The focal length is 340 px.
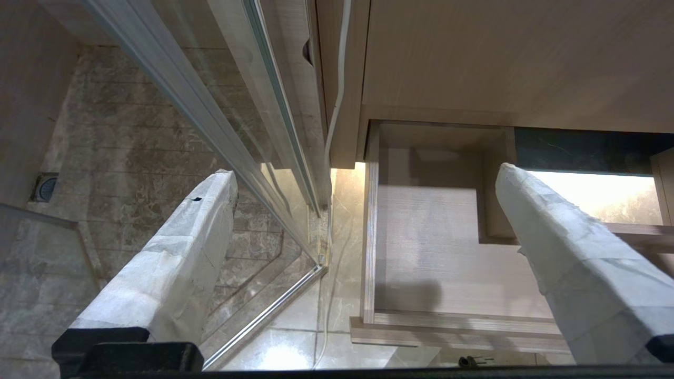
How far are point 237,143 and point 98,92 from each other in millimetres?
991

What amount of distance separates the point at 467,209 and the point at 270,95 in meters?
0.506

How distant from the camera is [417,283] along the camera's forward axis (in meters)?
0.640

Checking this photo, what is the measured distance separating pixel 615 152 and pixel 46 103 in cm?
140.7

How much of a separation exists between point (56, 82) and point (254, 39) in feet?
3.341

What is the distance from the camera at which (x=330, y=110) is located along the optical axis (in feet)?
1.741

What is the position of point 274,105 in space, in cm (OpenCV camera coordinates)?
(-5.9, -8.3, 32.7)

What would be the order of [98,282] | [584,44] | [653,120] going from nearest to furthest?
1. [584,44]
2. [653,120]
3. [98,282]

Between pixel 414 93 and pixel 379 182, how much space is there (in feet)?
0.814

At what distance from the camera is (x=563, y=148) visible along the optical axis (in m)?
0.720

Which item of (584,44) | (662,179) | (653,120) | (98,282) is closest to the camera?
(584,44)

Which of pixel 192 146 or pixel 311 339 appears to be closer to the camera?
pixel 311 339

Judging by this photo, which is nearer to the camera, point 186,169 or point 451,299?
point 451,299

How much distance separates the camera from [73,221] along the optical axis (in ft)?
2.833

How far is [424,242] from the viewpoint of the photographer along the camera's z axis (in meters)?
0.661

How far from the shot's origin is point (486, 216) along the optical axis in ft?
2.174

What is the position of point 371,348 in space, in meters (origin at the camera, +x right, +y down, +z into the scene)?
(0.087, 0.378, 0.820)

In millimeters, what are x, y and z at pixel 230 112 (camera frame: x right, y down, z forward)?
(-69, -52, 225)

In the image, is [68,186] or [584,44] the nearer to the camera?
[584,44]

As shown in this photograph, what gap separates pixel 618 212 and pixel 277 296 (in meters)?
0.756

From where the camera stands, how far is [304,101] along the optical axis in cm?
42.0

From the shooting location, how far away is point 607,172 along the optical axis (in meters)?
0.706

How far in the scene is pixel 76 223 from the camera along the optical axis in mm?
823
